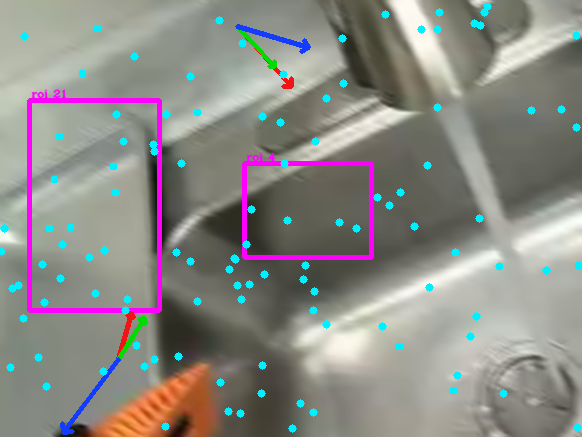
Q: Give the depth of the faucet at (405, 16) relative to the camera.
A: 19.6 cm
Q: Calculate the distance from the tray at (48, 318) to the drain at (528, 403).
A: 44.7 cm
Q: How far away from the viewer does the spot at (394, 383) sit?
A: 53.5 cm
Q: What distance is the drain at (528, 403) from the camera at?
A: 46.2 cm
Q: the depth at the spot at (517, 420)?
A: 46.0 cm
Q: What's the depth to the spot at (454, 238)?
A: 53.2 cm
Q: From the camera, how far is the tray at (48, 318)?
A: 50.9 cm
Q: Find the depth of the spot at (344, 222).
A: 51.3 cm
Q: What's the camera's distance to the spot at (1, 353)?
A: 51.8 cm
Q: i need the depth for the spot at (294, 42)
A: 51.1 cm
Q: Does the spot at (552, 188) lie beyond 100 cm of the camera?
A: No
